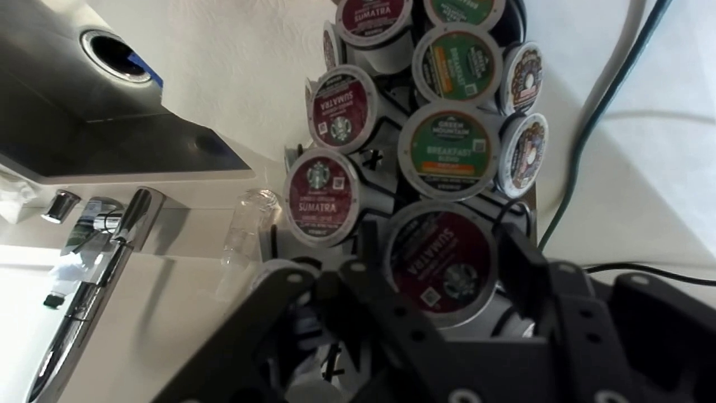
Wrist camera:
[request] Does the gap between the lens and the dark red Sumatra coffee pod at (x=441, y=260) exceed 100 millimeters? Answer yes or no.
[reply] yes
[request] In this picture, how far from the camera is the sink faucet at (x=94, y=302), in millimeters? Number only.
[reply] 528
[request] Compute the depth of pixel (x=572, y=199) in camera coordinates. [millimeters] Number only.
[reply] 509
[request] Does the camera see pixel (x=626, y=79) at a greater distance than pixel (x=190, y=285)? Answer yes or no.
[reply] no
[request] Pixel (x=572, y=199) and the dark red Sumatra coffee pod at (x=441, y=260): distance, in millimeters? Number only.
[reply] 414
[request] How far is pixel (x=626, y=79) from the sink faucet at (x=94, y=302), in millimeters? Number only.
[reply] 635
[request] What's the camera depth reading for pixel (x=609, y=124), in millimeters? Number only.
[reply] 390
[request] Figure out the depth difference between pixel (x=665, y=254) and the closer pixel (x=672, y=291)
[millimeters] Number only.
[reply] 484
